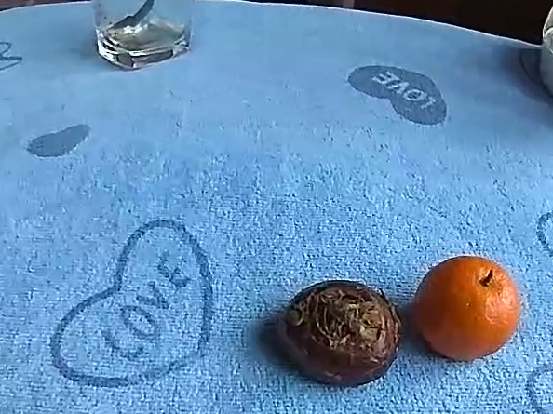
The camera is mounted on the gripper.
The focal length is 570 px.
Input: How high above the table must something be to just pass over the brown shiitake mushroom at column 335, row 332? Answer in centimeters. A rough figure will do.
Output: 2 cm.
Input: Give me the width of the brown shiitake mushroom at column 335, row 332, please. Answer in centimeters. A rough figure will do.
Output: 4 cm.
